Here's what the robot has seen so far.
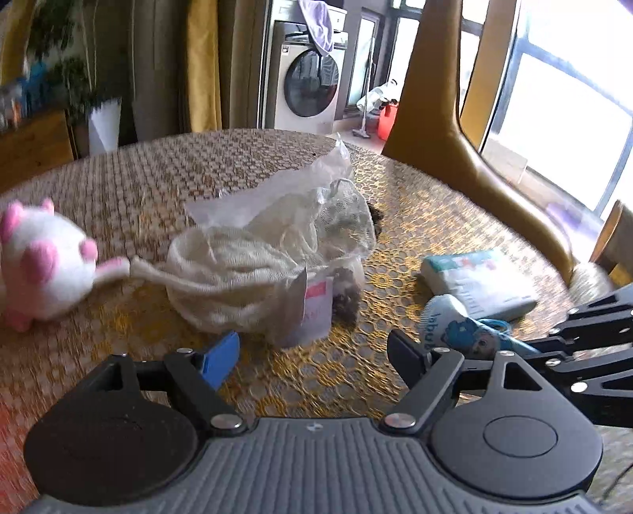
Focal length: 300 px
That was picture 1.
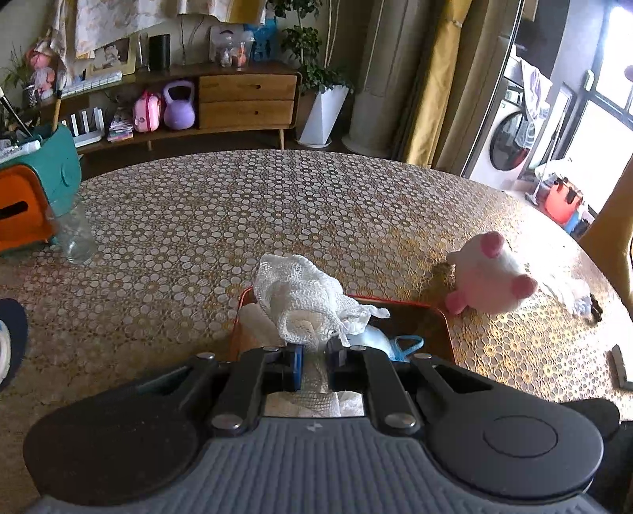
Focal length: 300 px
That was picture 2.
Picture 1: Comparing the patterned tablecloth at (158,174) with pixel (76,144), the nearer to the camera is the patterned tablecloth at (158,174).
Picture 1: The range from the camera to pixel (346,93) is 6.7 feet.
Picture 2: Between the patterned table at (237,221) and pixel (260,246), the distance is 0.2 feet.
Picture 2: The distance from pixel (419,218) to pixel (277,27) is 5.1 feet.
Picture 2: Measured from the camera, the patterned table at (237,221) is 1.3 feet away.
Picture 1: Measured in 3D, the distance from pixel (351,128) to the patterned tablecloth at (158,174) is 7.4 feet.
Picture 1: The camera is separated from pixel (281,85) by 4.9 feet.
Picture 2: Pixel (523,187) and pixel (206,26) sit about 8.7 feet from each other.
